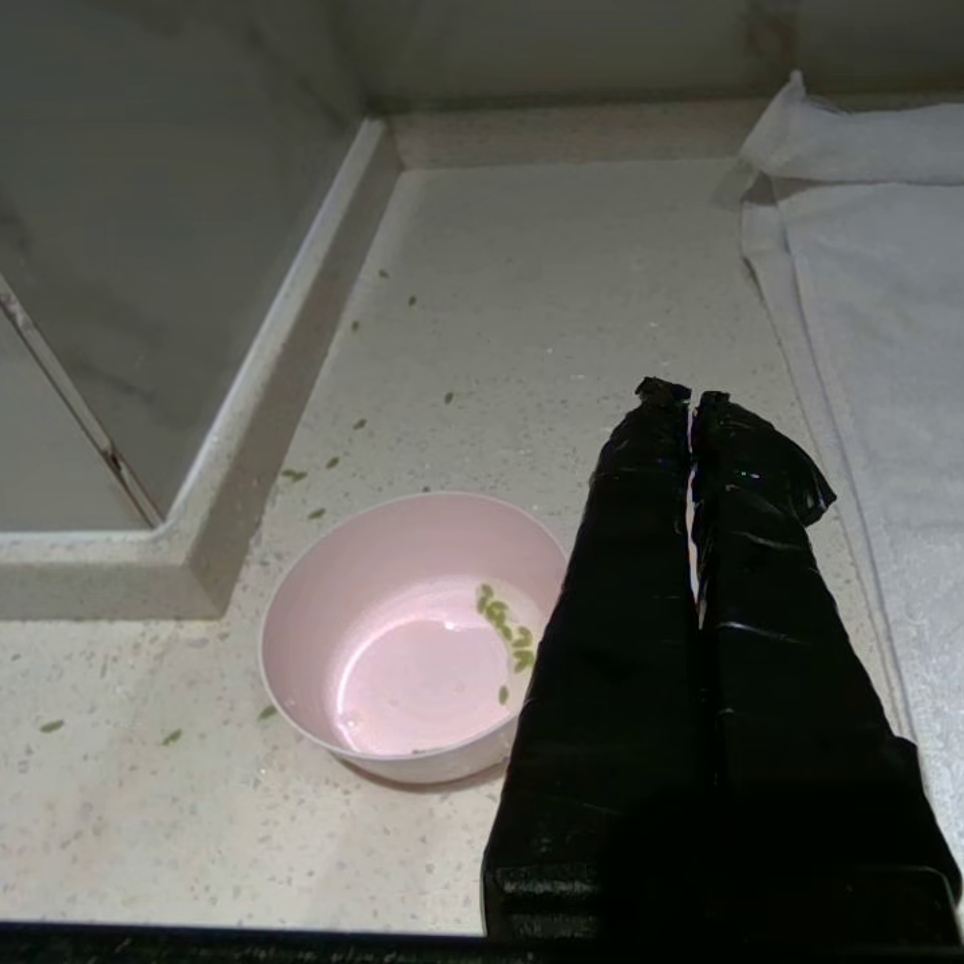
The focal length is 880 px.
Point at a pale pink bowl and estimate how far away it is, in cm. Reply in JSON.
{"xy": [386, 660], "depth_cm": 36.0}
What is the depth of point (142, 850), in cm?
31.7
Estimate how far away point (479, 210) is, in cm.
59.6
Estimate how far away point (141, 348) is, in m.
0.35
